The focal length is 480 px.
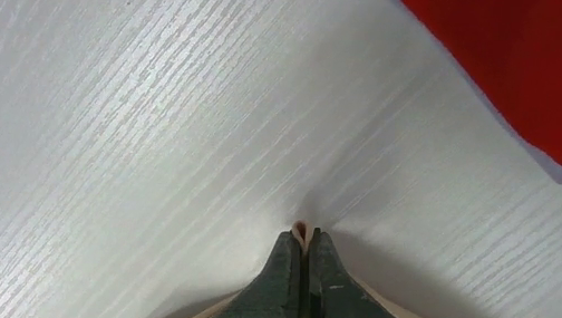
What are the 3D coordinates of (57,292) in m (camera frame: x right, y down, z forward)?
(-0.079, 0.048, 0.175)

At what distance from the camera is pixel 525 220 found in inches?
5.69

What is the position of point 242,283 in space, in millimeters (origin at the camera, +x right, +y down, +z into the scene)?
(-13, 43, 165)

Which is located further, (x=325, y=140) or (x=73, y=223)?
(x=73, y=223)

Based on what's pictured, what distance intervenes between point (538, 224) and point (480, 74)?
6.8 cm

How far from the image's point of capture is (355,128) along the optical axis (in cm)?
13.9

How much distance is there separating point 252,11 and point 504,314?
12.8 centimetres

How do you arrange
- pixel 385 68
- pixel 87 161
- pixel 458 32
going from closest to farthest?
pixel 458 32
pixel 385 68
pixel 87 161

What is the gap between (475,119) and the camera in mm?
135

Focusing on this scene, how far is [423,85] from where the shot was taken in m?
0.133

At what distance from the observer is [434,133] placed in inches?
5.40

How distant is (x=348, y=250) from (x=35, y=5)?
11.5cm

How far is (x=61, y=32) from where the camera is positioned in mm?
138

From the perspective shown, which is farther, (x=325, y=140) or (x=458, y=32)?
(x=325, y=140)

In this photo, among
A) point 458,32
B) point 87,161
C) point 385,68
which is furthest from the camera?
point 87,161

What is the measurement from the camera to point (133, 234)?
0.162 meters

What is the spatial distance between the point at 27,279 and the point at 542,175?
6.89 inches

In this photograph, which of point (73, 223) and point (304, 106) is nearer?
point (304, 106)

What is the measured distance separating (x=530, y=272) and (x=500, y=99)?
7.7 cm

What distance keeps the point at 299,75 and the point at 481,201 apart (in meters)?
0.067

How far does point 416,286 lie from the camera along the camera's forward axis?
15.8cm

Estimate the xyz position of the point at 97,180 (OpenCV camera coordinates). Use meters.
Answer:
(-0.057, 0.007, 0.155)

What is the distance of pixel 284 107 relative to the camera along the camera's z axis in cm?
13.9
